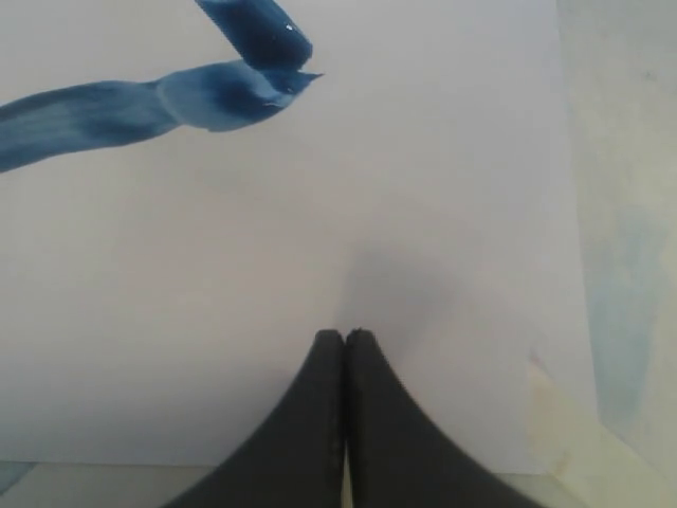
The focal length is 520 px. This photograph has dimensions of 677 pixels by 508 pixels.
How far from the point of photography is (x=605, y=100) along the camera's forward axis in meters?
0.184

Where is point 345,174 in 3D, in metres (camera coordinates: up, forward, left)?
(0.016, 0.150, -0.002)

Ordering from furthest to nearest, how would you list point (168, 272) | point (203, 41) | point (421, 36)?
point (421, 36) > point (203, 41) > point (168, 272)

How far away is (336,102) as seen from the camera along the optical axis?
6.18 inches

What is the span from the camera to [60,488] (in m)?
0.111

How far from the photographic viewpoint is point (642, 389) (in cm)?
15.1

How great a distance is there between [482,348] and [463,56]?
96mm

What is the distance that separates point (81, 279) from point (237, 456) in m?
0.074

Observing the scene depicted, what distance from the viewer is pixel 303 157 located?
5.84 inches

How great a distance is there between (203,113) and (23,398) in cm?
8.1

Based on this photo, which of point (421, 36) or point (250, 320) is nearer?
point (250, 320)

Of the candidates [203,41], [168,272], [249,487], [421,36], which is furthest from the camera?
[421,36]

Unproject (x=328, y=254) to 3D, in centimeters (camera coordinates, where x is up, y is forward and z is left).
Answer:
(-0.6, 14.1, 0.2)

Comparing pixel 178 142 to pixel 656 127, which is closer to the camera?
pixel 178 142

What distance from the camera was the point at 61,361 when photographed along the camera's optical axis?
4.64 inches

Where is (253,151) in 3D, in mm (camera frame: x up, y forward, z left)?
(22, 145, 23)

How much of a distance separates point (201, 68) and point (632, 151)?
0.143 meters

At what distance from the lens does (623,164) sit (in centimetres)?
17.7

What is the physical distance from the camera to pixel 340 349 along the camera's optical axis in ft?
0.340

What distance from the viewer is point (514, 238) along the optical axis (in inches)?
6.17

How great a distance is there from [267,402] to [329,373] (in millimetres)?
38

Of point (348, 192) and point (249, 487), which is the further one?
point (348, 192)

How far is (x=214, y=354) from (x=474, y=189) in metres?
0.089
